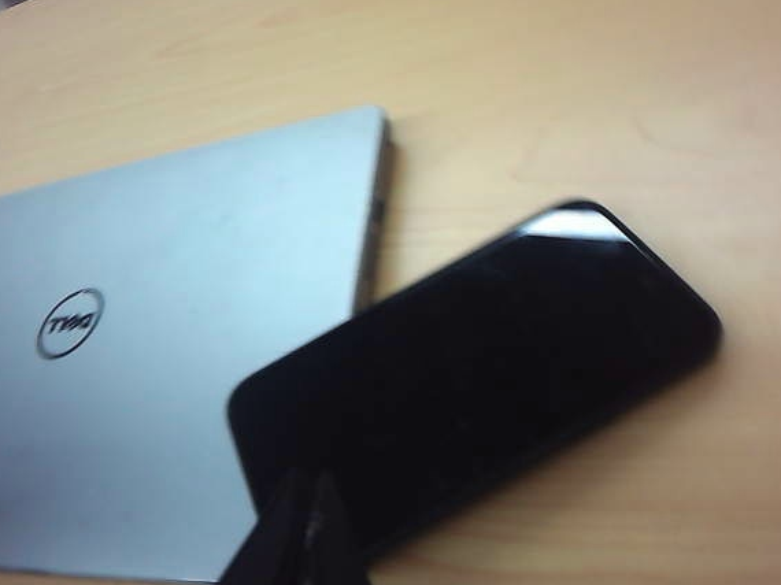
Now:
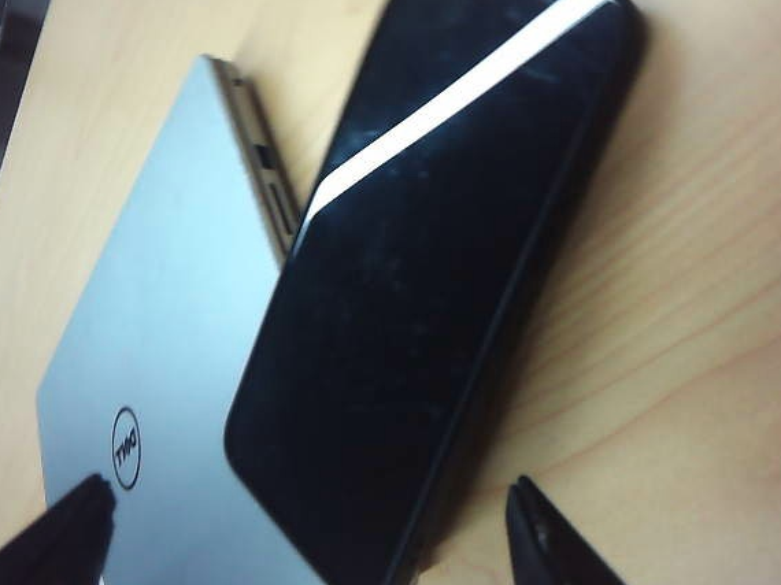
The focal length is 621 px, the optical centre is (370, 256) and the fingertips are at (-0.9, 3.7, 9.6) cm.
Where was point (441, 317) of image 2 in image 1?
[481, 426]
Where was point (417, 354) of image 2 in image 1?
[448, 439]
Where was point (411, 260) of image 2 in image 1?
[476, 372]
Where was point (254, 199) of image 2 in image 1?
[359, 237]
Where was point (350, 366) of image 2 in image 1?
[386, 410]
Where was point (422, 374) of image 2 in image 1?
[444, 454]
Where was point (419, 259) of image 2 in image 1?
[485, 376]
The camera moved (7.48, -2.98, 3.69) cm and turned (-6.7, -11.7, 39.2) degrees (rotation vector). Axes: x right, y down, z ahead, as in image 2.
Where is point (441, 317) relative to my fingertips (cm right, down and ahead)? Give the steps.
In image 1: (481, 426)
Lens distortion: small
Without the rotation = (481, 426) rotated by (6.7, 11.7, -39.2) degrees = (671, 208)
Shift in x = 671 - 441 = 230 px
Pixels from centre = 671 - 370 = 301 px
Depth = (focal length * move right - pixels from centre * move ahead) / shift = (621 * 7.48 - 301 * 3.69) / 230 = (4645.08 - 1110.69) / 230 = 3534.39 / 230 = 15.4 cm
Right of the camera = (x - centre x) * depth / focal length = (441 - 370) * 15.4 / 621 = 1.8 cm
Down from the camera = (y - centre y) * depth / focal length = (317 - 256) * 15.4 / 621 = 1.5 cm
Offset = (right, down, depth) - fingertips = (1.8, 1.5, 15.4) - (-0.9, 3.7, 9.6) = (2.7, -2.2, 5.8) cm
Between the fingers? no
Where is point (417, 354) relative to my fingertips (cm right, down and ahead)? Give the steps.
In image 1: (448, 439)
Lens distortion: small
Without the rotation = (448, 439) rotated by (6.7, 11.7, -39.2) degrees = (650, 240)
Shift in x = 650 - 417 = 233 px
Pixels from centre = 650 - 370 = 280 px
Depth = (focal length * move right - pixels from centre * move ahead) / shift = (621 * 7.48 - 280 * 3.69) / 233 = (4645.08 - 1033.2) / 233 = 3611.88 / 233 = 15.5 cm
Right of the camera = (x - centre x) * depth / focal length = (417 - 370) * 15.5 / 621 = 1.2 cm
Down from the camera = (y - centre y) * depth / focal length = (354 - 256) * 15.5 / 621 = 2.4 cm
Offset = (right, down, depth) - fingertips = (1.2, 2.4, 15.5) - (-0.9, 3.7, 9.6) = (2.1, -1.3, 5.9) cm
Between the fingers? no
